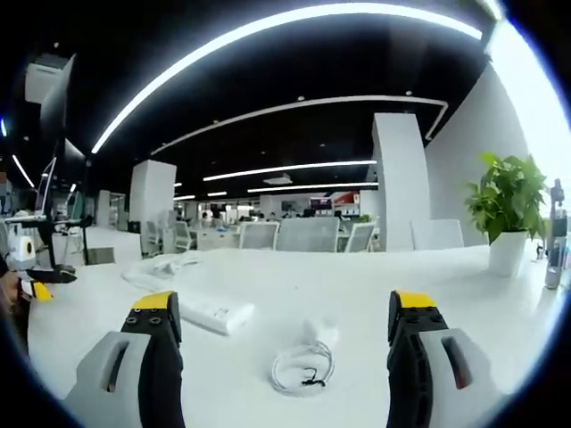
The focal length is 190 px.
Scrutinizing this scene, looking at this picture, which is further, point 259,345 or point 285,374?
point 259,345

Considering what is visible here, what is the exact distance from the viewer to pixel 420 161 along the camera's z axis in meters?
2.10

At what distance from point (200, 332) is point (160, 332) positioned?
23.1cm

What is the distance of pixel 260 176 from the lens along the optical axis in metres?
4.71

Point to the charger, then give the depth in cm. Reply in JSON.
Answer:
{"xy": [321, 335], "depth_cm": 19.7}

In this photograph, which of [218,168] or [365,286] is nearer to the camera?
[365,286]

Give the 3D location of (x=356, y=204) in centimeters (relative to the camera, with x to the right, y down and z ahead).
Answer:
(175.3, -21.3, 434.4)

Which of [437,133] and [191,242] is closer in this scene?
[437,133]

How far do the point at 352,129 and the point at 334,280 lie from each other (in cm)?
341.8

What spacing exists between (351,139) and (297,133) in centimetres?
112.7

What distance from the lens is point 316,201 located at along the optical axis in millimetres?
4517

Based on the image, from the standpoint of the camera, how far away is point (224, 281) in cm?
50.8

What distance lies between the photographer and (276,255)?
3.167 feet

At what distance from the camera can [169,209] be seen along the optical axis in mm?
4227

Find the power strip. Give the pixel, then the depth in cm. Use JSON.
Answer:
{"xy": [214, 312], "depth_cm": 26.1}

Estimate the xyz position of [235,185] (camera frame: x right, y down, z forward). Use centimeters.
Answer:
(-128.7, -72.5, 482.8)

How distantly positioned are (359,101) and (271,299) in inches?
117.76

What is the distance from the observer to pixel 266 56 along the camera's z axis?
5.411 ft

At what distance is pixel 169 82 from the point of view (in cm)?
175.9

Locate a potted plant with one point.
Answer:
(508, 201)
